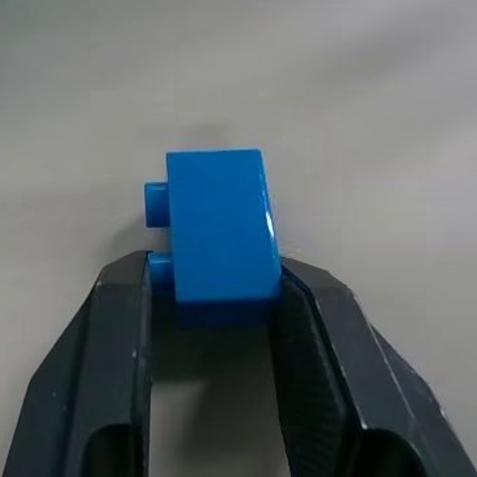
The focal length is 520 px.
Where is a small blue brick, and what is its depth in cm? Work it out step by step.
Position in the image: (222, 264)
Edges: (207, 152), (219, 322)
Size in pixels = sqrt((219 - 207)^2 + (322 - 152)^2) = 170 px
True size ≈ 3.0 cm
Depth = focal length * true size / size in pixels = 520 * 3.0 / 170 = 9.2 cm
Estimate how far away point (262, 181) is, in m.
0.092
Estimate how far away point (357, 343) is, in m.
0.066
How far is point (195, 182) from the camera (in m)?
0.091
